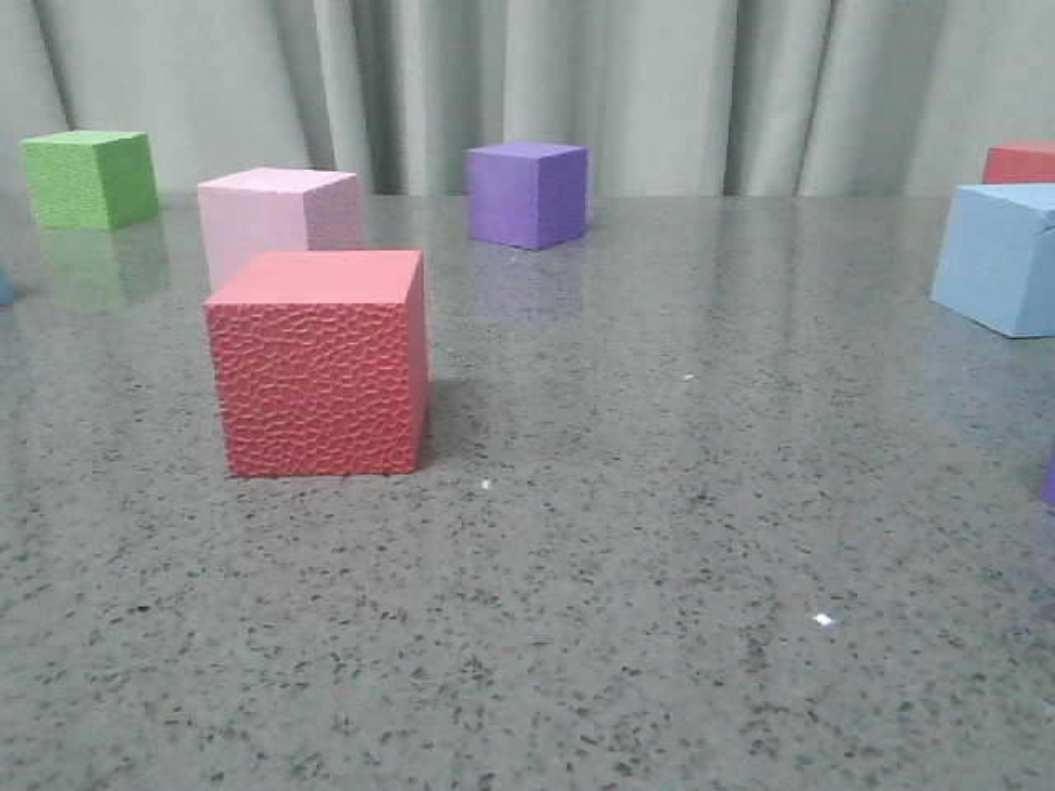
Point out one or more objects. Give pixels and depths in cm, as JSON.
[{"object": "green foam cube", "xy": [76, 180], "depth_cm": 56.1}, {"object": "pink foam cube", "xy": [267, 210], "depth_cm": 40.9}, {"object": "red textured foam cube", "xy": [322, 356], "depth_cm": 24.9}, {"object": "red foam cube", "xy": [1004, 163], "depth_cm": 54.5}, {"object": "grey curtain backdrop", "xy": [663, 98], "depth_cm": 67.6}, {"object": "dark purple foam cube", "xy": [533, 196], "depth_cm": 51.8}]
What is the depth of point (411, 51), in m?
0.676
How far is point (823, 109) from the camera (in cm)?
67.7
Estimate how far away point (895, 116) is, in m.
0.704
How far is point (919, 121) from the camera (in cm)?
73.2
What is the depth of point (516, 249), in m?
0.537
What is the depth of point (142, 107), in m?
0.693
